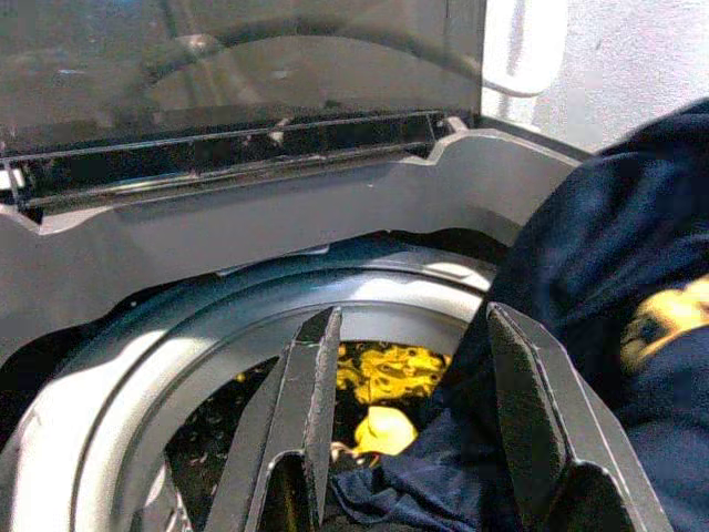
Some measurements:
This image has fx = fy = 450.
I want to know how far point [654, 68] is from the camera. about 58.6 centimeters
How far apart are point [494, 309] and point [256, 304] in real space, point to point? about 33.3 centimeters
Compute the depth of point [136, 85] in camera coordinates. about 27.9 centimeters
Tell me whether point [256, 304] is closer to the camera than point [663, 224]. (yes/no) no
